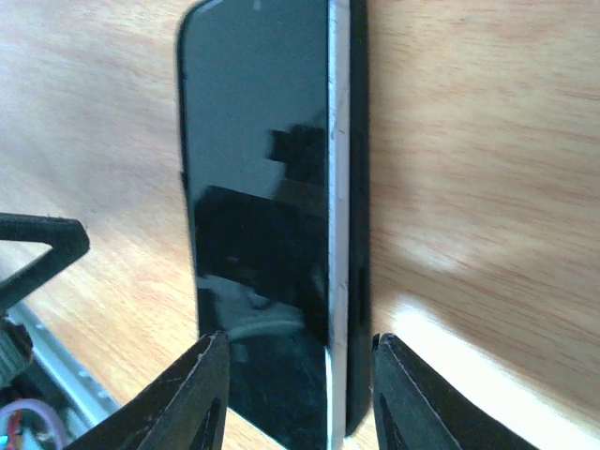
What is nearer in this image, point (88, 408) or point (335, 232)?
point (335, 232)

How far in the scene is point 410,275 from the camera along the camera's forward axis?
0.363ft

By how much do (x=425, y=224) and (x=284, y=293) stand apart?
1.98 inches

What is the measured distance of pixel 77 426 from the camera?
29.1 centimetres

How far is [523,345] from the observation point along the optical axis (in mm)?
95

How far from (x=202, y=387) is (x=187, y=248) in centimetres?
10.7

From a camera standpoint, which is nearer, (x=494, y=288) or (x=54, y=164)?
(x=494, y=288)

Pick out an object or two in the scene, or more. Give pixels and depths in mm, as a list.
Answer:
- case wall [358, 234]: 112 mm

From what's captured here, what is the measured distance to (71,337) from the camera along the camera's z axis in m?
0.275

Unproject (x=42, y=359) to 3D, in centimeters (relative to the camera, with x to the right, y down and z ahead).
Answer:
(-22.0, 11.9, 31.5)

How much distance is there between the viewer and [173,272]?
183 millimetres

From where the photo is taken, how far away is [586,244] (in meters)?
0.084

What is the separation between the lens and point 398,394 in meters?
0.072

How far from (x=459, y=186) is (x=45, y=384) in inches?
14.29

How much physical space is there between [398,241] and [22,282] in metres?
0.167

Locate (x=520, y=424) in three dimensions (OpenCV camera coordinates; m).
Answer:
(0.060, 0.055, 0.099)

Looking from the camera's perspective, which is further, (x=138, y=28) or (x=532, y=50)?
(x=138, y=28)

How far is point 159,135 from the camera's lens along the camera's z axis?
0.565ft
